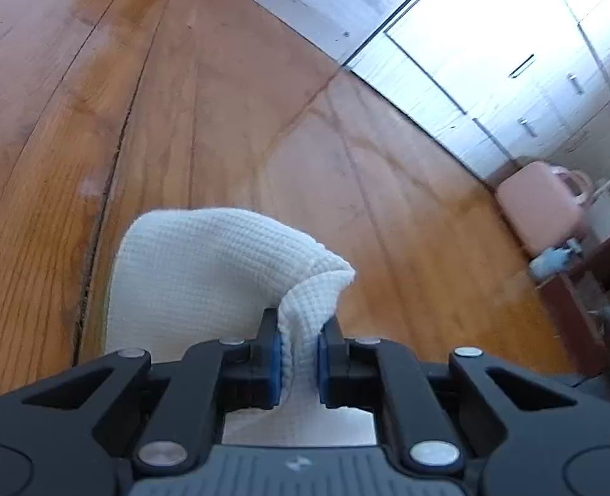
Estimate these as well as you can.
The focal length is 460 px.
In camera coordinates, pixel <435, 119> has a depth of one thousand two hundred five millimetres.
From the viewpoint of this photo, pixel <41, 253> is two hundred twenty-two millimetres away.
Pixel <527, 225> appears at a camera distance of one thousand two hundred forty-six millimetres.
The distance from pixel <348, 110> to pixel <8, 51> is six hundred twenty-four millimetres.
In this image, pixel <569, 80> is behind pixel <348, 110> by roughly three hundred thirty-two millimetres.
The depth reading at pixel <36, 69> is two hundred ninety-six millimetres.
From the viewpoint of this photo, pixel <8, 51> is two hundred eighty-three millimetres away.
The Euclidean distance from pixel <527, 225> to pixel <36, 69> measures one thousand two hundred eighty-eight millimetres.
